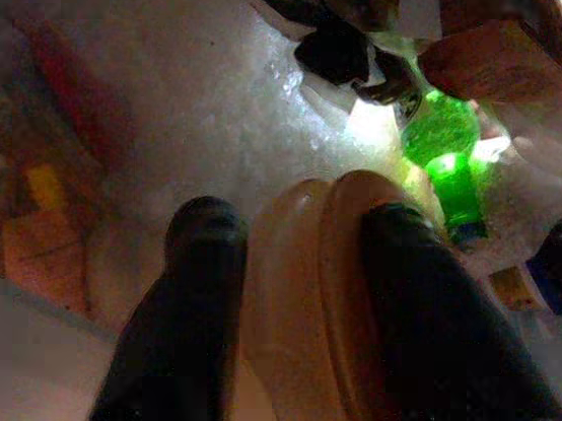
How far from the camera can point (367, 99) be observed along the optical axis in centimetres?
34.1

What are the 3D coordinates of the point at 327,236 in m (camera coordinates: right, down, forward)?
(0.010, 0.006, 0.090)

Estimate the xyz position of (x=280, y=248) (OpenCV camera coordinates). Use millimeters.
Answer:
(0, 9, 95)

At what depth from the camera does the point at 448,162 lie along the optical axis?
0.347m

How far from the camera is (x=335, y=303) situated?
0.081 metres

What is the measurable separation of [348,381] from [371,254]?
0.025 meters

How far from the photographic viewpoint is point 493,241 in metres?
0.331

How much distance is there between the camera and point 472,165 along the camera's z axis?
13.50 inches

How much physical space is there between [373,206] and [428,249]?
2.9 cm

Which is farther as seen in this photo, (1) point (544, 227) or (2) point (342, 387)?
(1) point (544, 227)

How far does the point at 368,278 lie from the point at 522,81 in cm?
23.6

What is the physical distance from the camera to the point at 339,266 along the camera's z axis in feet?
0.282

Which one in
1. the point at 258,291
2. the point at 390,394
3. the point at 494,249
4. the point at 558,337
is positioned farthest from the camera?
the point at 558,337

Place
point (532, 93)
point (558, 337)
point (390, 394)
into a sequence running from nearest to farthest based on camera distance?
1. point (390, 394)
2. point (532, 93)
3. point (558, 337)

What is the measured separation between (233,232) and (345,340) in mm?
30

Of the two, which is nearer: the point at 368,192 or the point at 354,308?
the point at 354,308

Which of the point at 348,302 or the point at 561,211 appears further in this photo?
the point at 561,211

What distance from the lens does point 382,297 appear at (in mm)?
74

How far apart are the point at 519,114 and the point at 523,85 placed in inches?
1.53

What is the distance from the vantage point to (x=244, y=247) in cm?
8.5

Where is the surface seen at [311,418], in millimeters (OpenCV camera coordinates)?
(6, 38, 77)

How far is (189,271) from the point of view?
0.069 meters

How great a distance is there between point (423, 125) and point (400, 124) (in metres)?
0.027
